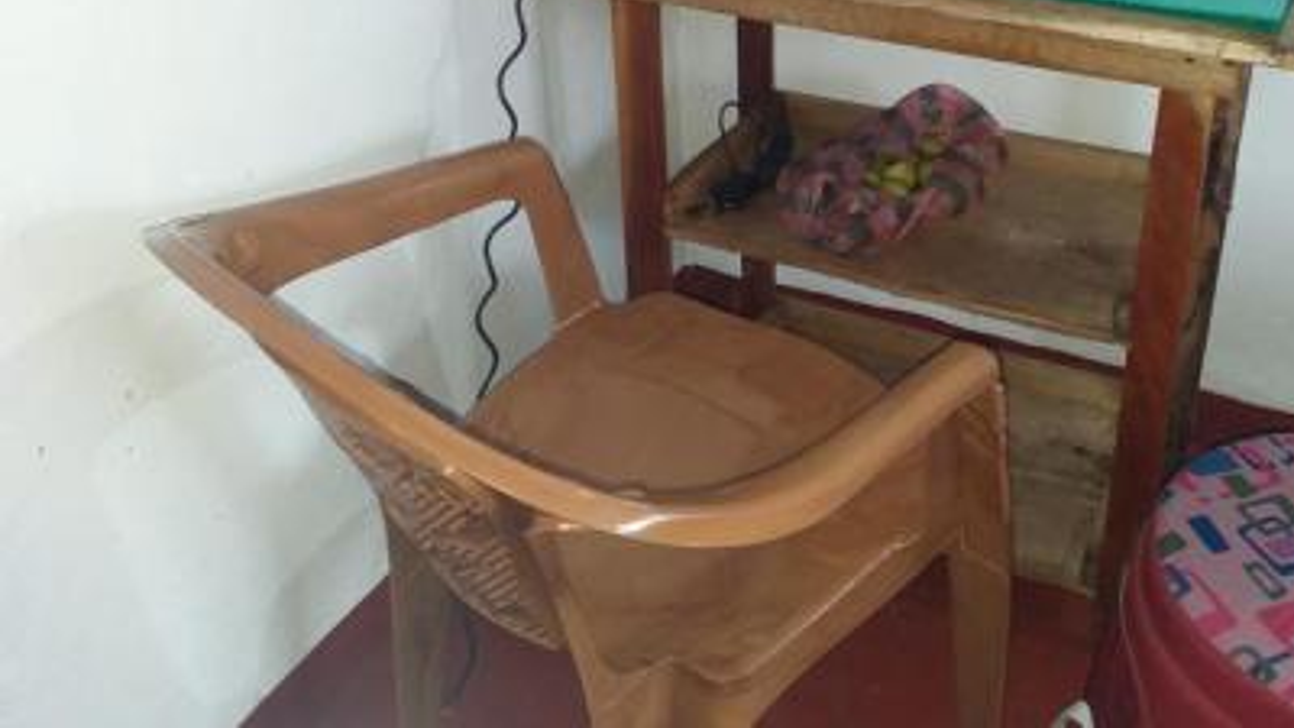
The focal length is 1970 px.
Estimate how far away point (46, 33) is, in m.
1.548
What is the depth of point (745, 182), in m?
2.085
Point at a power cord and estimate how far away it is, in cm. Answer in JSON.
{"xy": [490, 237], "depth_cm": 208.2}
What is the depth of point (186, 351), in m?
1.729
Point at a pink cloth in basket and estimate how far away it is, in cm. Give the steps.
Location: (894, 137)
Edge pixels: (784, 221), (997, 124)
Apparent span = √((997 − 784)² + (221 − 124)²) = 234 px
Physical span ≈ 23.9 cm
Distance from the camera = focal length × physical span ÷ apparent span = 1970 × 23.9 ÷ 234 = 201.2 cm
